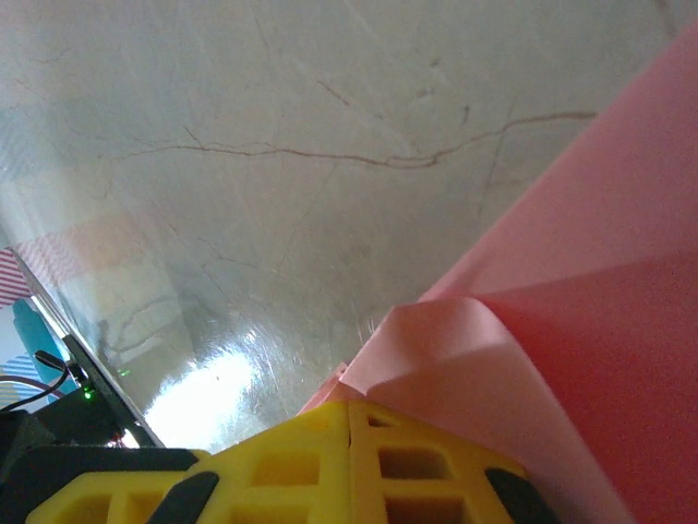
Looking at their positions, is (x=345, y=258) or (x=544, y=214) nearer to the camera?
(x=544, y=214)

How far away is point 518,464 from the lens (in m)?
0.063

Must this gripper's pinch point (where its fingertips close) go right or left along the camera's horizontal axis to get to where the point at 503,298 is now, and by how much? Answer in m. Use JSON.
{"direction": "right", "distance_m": 0.019}

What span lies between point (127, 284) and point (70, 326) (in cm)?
30.4

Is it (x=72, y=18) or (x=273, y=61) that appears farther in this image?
(x=72, y=18)

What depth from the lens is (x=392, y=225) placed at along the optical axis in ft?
0.210

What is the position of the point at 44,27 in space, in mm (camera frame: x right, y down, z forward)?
(-94, -74, 134)

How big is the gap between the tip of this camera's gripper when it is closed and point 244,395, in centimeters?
6.1

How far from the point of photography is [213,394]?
16.8 cm

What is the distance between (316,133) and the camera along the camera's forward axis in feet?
0.221

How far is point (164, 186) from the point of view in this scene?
11.8 cm

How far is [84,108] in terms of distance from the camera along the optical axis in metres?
0.138

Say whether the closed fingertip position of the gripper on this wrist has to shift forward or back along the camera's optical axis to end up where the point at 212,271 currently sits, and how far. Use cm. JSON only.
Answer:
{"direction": "forward", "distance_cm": 2.6}

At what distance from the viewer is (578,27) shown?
38 mm

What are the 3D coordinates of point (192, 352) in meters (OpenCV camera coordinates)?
(-0.058, 0.034, 0.164)

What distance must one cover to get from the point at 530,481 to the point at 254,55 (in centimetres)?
7.8

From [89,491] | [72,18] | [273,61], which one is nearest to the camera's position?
[273,61]

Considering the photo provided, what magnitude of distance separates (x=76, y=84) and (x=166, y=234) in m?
0.056

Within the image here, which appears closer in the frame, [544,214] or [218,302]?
[544,214]

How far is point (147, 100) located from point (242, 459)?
8.6cm

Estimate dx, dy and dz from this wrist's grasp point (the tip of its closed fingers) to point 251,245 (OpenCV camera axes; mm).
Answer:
(-22, -39, 4)

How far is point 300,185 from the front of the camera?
7.6cm

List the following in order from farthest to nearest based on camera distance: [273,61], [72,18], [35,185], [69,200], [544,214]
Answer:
1. [35,185]
2. [69,200]
3. [72,18]
4. [273,61]
5. [544,214]

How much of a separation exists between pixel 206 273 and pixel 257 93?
0.206 feet

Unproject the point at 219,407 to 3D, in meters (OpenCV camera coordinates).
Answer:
(-0.049, 0.057, 0.169)

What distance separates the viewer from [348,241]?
73 millimetres

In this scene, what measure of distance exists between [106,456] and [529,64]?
4.57 inches
